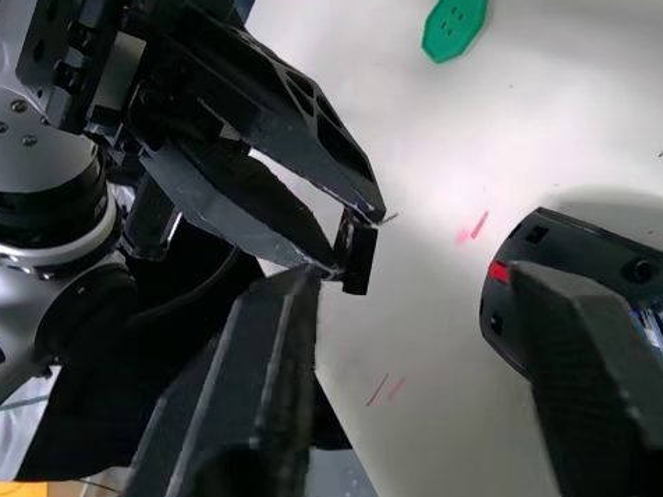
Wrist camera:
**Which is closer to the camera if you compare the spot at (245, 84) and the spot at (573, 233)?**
Of the spot at (245, 84) and the spot at (573, 233), the camera is closer to the spot at (245, 84).

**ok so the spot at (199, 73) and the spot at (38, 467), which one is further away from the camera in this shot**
Comparing the spot at (199, 73) with the spot at (38, 467), the object at greater depth is the spot at (38, 467).

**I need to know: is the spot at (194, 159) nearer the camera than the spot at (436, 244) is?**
Yes

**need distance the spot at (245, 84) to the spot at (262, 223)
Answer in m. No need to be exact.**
The actual distance between the spot at (245, 84) and the spot at (262, 223) is close to 0.03m.

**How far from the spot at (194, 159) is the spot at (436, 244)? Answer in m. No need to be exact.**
From the spot at (436, 244) to the spot at (194, 159) it is 0.17m.

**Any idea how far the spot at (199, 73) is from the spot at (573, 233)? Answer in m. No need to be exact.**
The distance separating the spot at (199, 73) and the spot at (573, 233) is roughly 0.14m.

